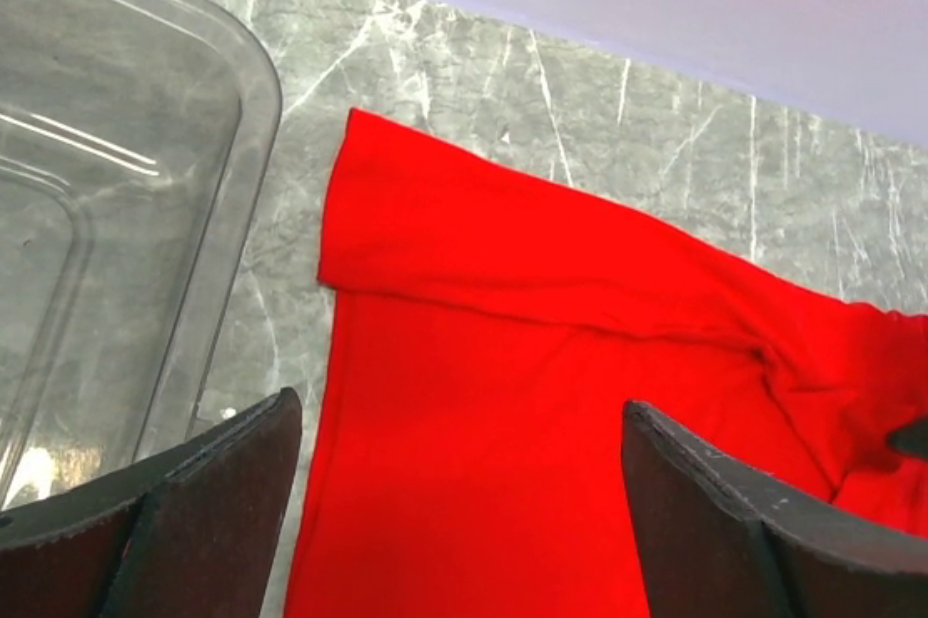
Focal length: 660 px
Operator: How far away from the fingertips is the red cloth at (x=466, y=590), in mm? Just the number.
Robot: 239
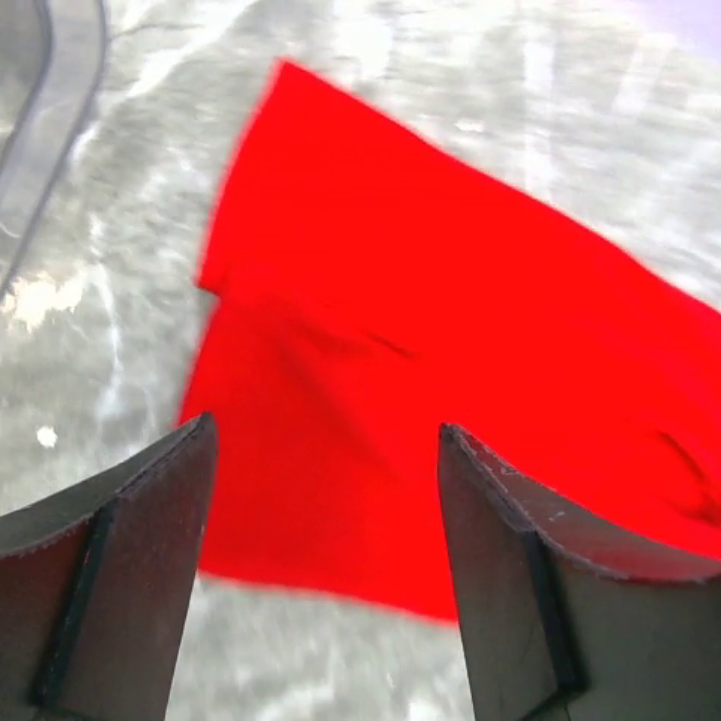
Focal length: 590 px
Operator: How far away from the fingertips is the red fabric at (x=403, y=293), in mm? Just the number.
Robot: 155
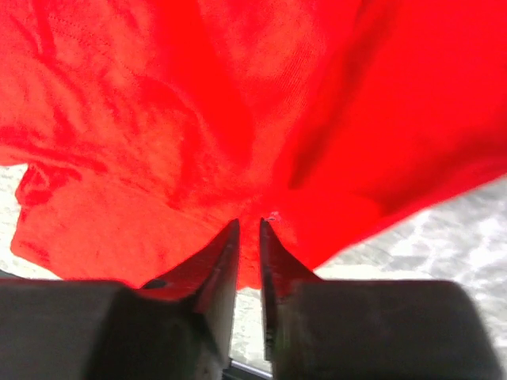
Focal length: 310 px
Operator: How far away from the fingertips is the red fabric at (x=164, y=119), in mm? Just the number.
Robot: 78
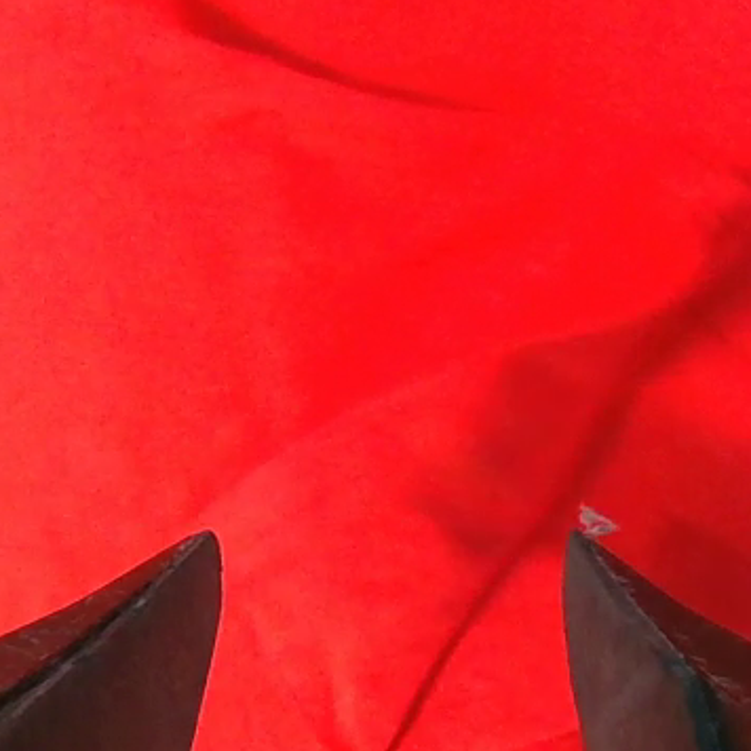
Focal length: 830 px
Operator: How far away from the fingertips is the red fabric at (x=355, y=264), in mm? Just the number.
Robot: 60
